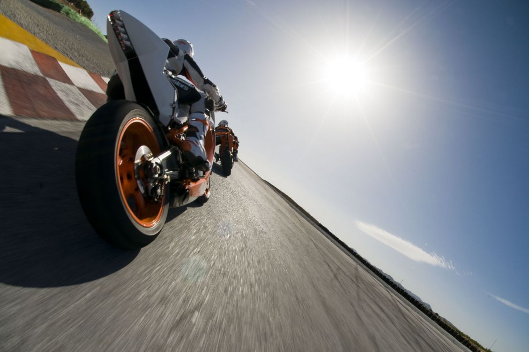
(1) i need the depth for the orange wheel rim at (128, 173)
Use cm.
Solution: ~124.6 centimetres
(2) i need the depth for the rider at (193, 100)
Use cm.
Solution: ~181.3 centimetres
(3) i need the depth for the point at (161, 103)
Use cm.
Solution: ~145.0 centimetres
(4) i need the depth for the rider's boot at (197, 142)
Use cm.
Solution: ~163.9 centimetres
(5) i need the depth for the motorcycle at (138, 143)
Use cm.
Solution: ~135.5 centimetres
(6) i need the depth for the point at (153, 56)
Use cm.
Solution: ~145.4 centimetres
